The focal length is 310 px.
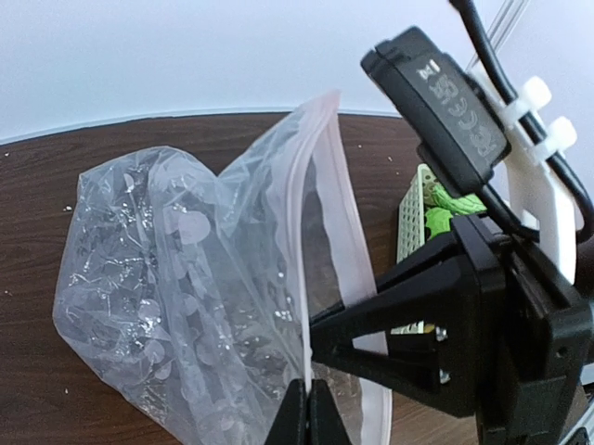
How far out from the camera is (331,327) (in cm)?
11.9

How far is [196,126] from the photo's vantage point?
47.2 centimetres

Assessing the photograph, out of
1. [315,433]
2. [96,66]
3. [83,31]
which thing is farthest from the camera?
[96,66]

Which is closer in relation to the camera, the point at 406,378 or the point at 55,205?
the point at 406,378

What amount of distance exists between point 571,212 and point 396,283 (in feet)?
0.239

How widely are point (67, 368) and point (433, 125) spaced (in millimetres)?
370

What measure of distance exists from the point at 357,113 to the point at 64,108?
561mm

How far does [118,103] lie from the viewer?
1.434 feet

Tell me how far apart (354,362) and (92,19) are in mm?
522

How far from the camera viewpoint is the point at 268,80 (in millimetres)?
507

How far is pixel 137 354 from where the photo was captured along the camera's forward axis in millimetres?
240

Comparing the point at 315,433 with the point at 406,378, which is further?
the point at 406,378

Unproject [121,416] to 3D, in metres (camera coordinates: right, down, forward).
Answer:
(-0.181, 0.182, 0.233)

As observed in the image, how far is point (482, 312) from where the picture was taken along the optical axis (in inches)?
3.26

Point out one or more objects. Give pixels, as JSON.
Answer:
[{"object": "pale zipper", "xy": [320, 185]}]

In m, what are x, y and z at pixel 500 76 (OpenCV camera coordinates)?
(0.054, -0.043, 0.067)

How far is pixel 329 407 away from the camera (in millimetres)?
74

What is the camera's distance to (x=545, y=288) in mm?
71
